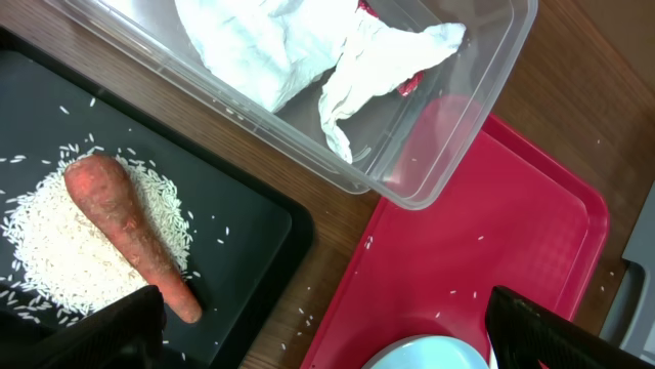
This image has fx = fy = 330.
the rice seen at (80, 273) sideways correction (inches)	7.3 left
the red tray seen at (510, 231) left-right offset (inches)	8.1 right
gripper advance to level with the rice seen at (80, 273) (inches)	4.8
